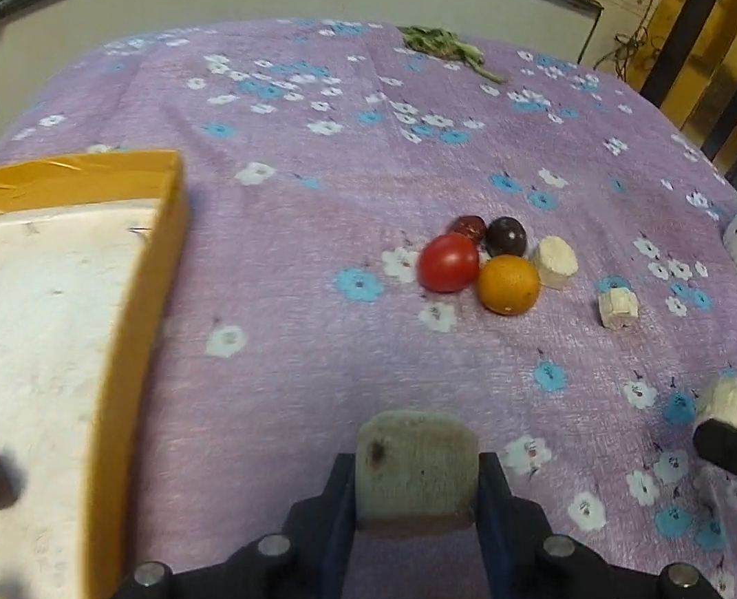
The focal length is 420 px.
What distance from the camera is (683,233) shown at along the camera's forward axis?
12.15 inches

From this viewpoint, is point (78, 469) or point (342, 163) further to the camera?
point (342, 163)

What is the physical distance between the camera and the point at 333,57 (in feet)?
1.39

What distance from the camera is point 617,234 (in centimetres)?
28.0

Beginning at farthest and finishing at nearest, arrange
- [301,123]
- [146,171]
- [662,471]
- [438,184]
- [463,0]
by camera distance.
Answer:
[463,0] > [301,123] > [438,184] > [146,171] > [662,471]

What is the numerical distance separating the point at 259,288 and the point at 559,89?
49.8cm

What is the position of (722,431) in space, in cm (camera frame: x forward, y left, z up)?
(11.8, -14.0, -4.8)

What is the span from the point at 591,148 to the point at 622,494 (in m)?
0.35

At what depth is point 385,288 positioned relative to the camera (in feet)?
0.70

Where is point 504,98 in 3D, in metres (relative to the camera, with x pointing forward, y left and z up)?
(0.412, -0.141, 0.226)

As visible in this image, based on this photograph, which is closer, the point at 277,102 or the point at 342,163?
the point at 342,163

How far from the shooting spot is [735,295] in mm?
268

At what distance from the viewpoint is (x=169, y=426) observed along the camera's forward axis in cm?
15.6

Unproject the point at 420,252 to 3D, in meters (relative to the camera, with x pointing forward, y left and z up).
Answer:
(0.212, -0.026, 0.024)

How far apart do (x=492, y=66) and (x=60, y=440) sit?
58.4 centimetres

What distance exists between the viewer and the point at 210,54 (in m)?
0.39

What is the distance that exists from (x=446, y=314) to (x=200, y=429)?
0.13m

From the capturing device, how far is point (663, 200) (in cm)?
33.6

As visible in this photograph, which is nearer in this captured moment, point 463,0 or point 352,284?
point 352,284

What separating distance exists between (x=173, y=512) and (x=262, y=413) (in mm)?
55

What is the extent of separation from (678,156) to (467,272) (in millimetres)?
464

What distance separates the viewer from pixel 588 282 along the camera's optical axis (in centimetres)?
23.9

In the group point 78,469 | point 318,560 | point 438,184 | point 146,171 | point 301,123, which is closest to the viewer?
point 318,560
